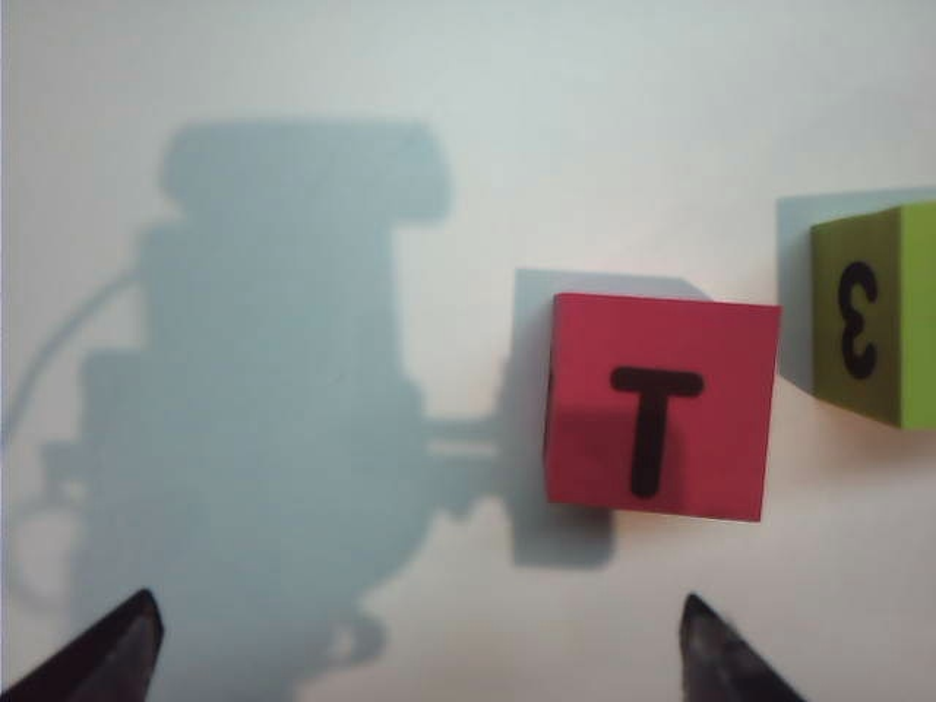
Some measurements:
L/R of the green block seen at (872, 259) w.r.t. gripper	right
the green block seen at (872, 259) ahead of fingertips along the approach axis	9 centimetres
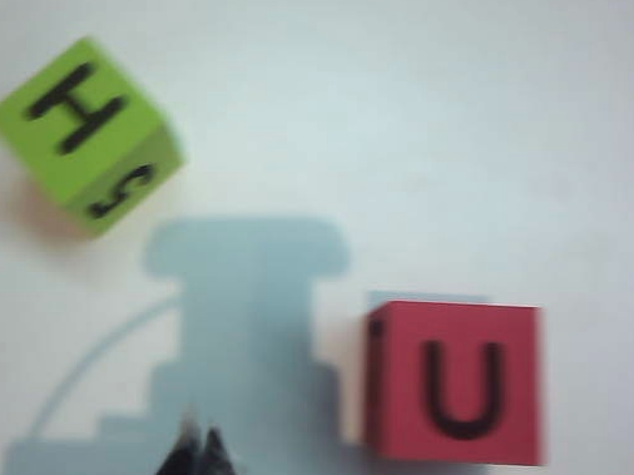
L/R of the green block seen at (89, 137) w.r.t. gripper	left
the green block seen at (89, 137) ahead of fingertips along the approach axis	14 centimetres
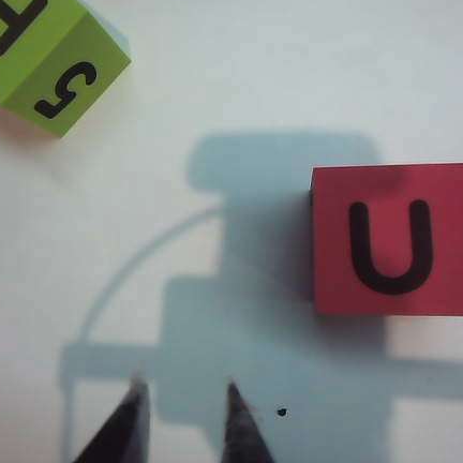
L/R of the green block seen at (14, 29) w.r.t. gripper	left
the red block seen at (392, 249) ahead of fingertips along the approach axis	7 centimetres
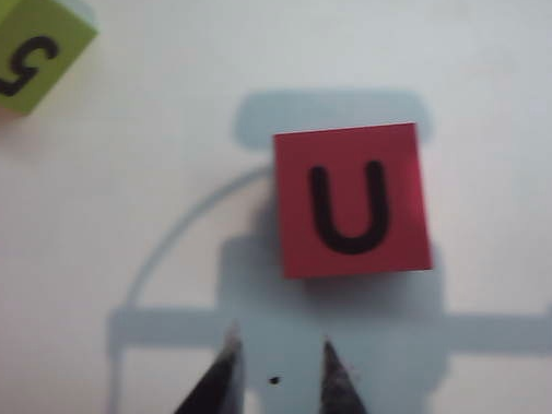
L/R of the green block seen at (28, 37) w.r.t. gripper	left
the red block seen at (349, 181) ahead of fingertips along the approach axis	8 centimetres
